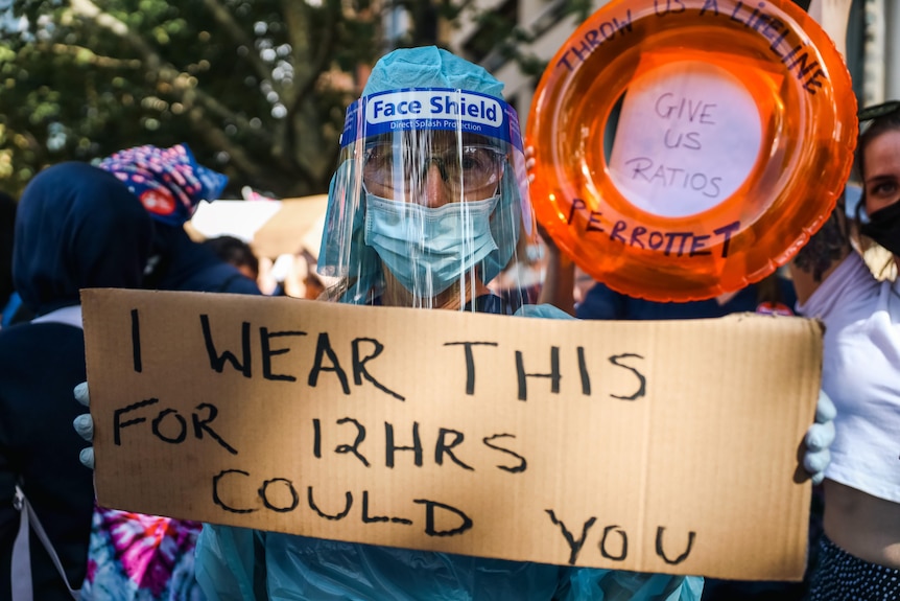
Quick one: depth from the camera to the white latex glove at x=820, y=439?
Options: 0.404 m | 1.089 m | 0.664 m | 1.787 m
1.089 m

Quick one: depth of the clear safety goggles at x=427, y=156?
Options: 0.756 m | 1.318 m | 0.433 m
1.318 m

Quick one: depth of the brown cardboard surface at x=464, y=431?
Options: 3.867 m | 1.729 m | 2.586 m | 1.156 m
1.156 m

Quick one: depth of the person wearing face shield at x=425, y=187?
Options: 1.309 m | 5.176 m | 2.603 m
1.309 m

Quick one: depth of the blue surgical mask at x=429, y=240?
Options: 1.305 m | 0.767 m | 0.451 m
1.305 m

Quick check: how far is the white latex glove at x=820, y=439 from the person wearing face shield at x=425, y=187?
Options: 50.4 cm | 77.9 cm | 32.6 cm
50.4 cm

